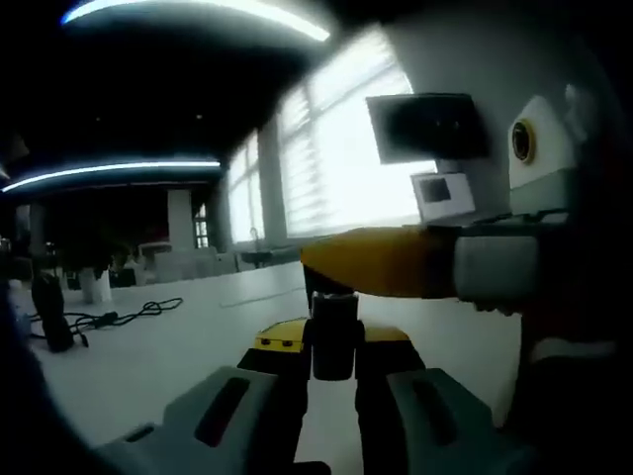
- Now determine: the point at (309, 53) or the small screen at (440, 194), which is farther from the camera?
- The point at (309, 53) sits farther back.
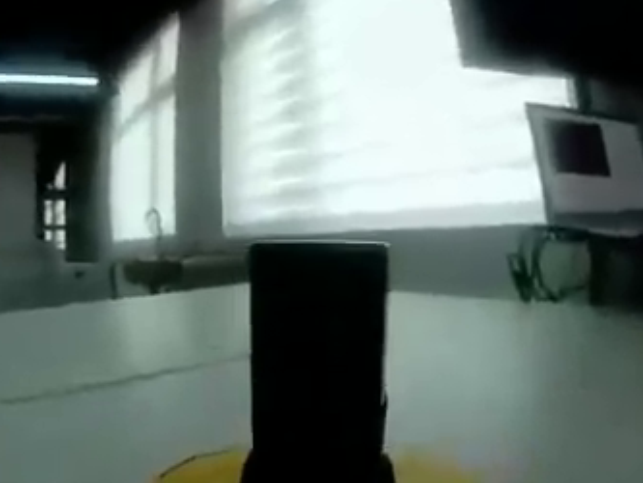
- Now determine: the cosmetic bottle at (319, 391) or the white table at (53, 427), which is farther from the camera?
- The white table sits farther back.
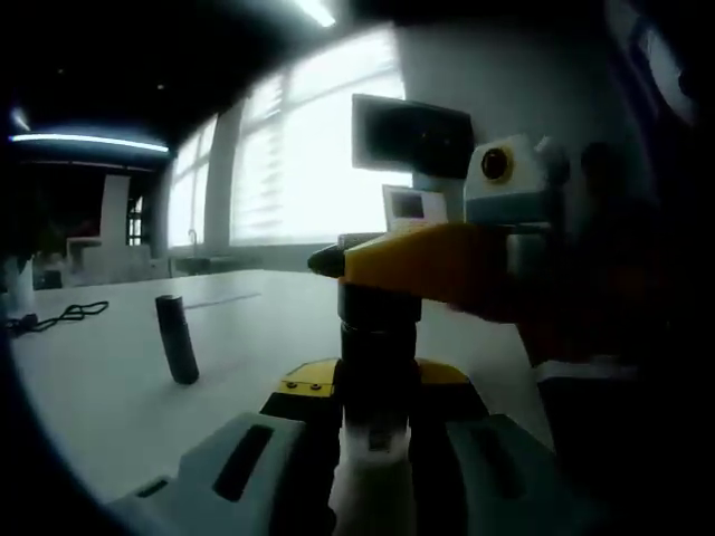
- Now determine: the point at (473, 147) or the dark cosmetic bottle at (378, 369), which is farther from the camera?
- The point at (473, 147) sits farther back.
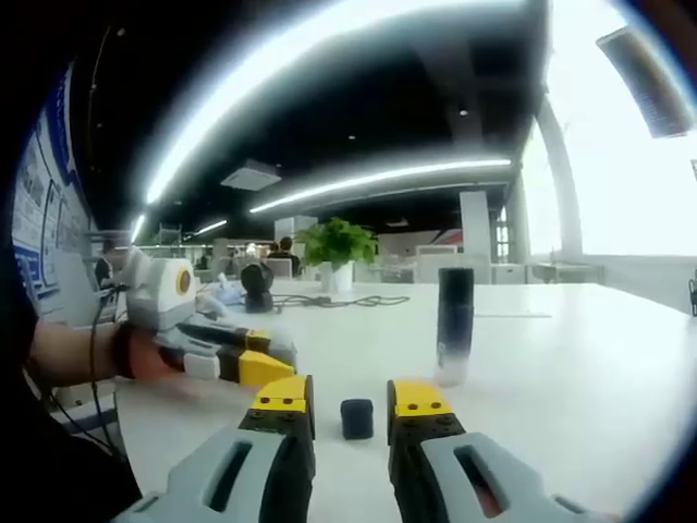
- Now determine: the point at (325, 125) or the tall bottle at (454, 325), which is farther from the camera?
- The point at (325, 125) sits farther back.
